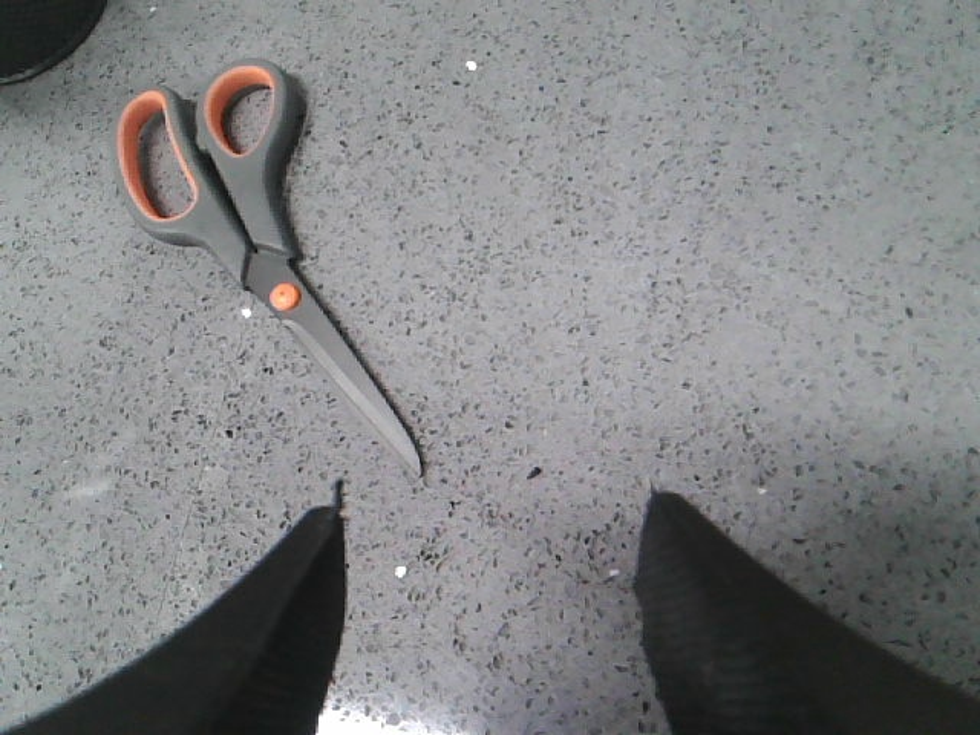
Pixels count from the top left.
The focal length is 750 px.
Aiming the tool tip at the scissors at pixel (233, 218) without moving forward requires 9.5 cm left and 1.9 cm up.
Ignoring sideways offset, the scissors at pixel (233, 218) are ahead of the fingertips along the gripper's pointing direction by 18.0 cm.
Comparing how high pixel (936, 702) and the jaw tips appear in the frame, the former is lower.
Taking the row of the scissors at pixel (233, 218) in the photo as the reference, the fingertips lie below it.
